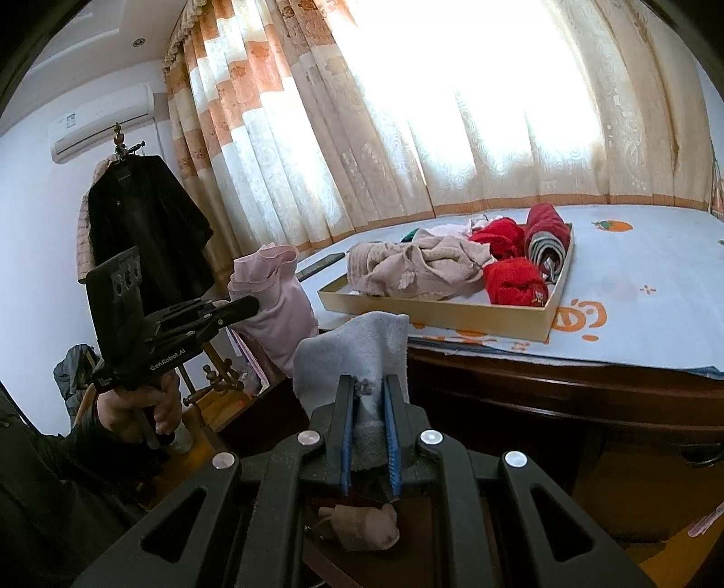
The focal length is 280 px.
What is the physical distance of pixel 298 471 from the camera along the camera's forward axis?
62 millimetres

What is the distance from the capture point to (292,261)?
281 millimetres

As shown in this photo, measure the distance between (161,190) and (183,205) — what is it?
0.527 ft

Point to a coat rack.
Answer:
(119, 141)

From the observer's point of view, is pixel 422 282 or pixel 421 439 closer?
pixel 421 439

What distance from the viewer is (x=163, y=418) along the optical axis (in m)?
0.200

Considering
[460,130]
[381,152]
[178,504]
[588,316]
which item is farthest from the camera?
[381,152]

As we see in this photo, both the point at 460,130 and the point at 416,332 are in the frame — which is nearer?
the point at 416,332

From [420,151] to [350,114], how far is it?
26.9cm

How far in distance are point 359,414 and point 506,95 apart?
2.364 ft

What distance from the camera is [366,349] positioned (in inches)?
4.78

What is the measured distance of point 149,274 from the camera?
1.032m

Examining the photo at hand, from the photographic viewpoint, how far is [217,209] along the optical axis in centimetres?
153.4

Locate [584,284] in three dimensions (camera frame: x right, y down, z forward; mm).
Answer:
(231, -29, 225)

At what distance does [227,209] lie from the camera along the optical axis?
1.513 meters

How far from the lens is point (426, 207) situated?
0.787 meters

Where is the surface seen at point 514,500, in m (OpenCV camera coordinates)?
(0.036, 0.045, 0.048)

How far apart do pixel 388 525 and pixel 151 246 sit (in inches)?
56.09
